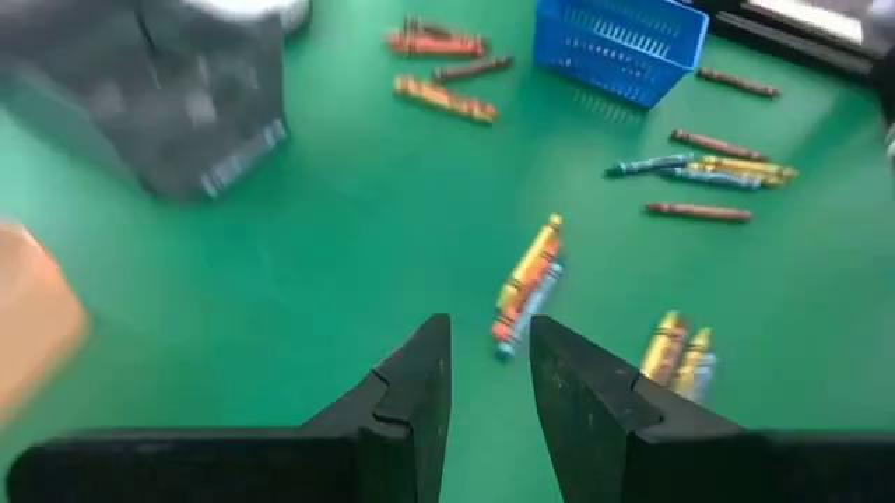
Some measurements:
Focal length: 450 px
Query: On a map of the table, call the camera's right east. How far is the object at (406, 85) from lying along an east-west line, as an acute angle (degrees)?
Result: 23
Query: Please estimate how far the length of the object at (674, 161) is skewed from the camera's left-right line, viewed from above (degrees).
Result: 15
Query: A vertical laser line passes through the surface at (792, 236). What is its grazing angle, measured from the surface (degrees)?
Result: 90
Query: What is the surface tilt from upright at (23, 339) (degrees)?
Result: 5
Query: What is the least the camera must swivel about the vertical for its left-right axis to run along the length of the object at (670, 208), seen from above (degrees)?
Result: 1
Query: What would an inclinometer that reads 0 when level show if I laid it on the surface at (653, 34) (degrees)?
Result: 74
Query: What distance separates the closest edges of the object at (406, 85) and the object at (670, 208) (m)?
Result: 0.146
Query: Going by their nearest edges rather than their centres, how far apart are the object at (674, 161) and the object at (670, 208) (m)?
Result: 0.035
